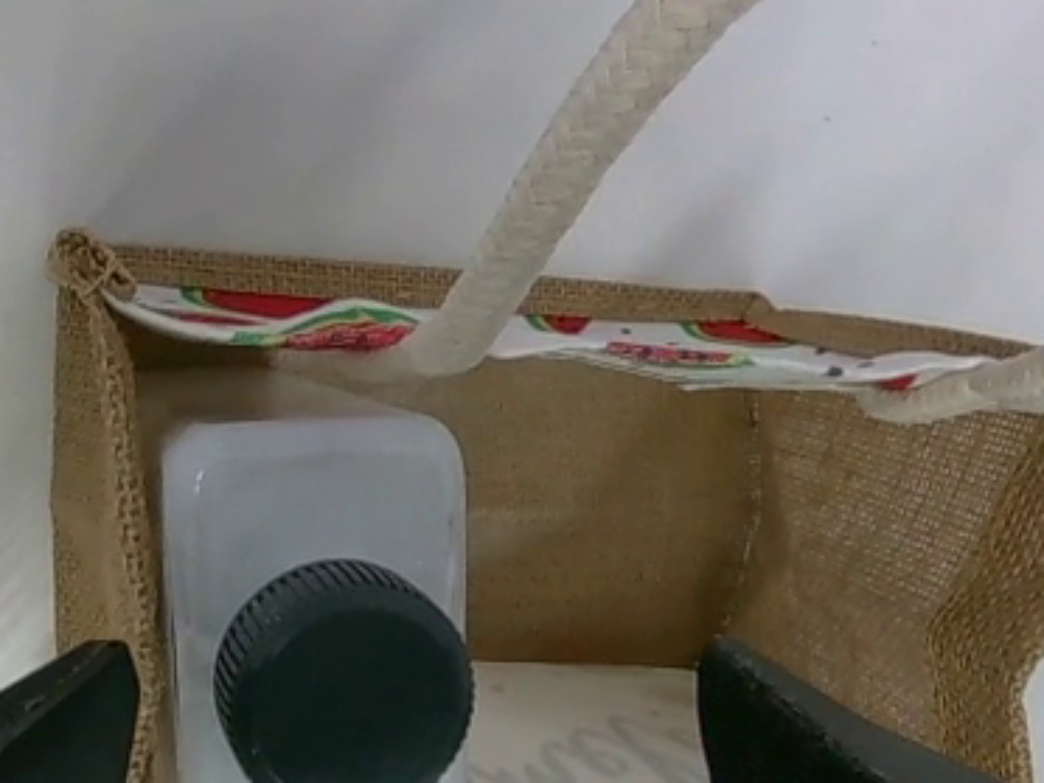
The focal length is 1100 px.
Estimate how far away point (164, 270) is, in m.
0.290
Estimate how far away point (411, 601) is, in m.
0.152
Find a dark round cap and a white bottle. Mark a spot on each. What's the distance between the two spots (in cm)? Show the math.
Dark round cap: pixel (343, 666), depth ≈ 14.8 cm
White bottle: pixel (312, 503), depth ≈ 15.9 cm
Offset across the image ≈ 2.3 cm
Depth offset = 15.9 - 14.8 = 1.1 cm
Total distance = √(offset across the image² + depth offset²) = √(2.3² + 1.1²) = 2.5 cm
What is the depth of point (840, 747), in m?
0.102
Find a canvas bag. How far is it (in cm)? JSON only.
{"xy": [899, 545], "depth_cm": 25.9}
